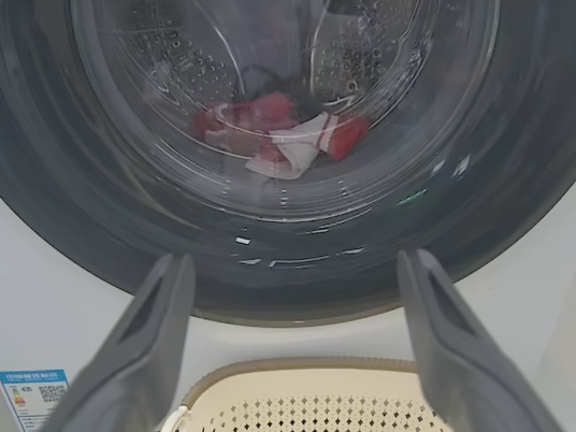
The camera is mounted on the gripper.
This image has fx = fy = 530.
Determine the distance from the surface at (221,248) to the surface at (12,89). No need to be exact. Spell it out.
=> seven inches
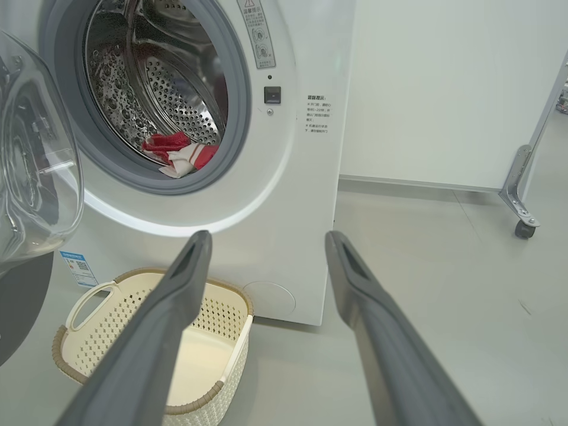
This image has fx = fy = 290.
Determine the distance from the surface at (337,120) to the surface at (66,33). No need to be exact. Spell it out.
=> sixteen inches
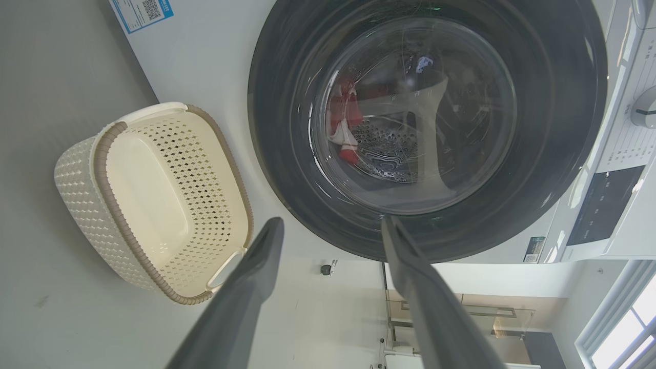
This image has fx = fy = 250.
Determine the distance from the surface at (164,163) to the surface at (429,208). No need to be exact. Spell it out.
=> nineteen inches
